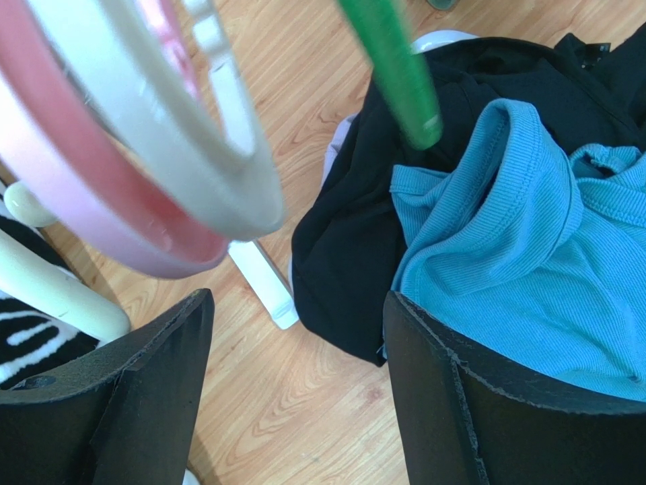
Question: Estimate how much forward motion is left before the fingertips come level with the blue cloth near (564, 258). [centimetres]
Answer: 8.0cm.

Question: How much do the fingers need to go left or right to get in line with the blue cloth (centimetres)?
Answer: Right: 15.7cm.

